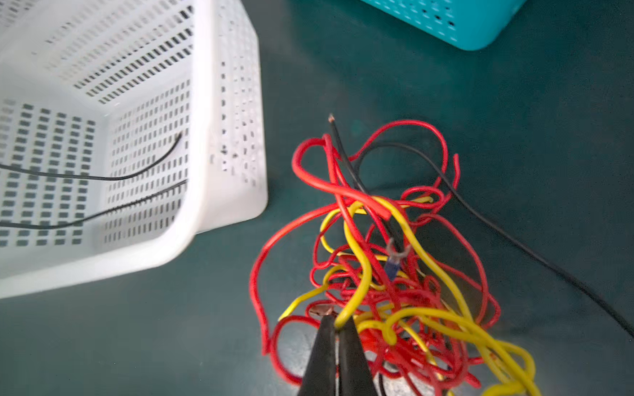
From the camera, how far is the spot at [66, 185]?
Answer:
Depth: 32.9 centimetres.
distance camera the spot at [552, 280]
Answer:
The spot at [552, 280] sits about 13.7 centimetres away.
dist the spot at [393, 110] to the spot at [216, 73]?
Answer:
That's roughly 13.4 centimetres.
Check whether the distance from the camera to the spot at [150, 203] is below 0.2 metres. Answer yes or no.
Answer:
No.
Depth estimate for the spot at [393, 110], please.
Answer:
I'd say 19.8 centimetres.
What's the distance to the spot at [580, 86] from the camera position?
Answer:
14.4 centimetres or so.
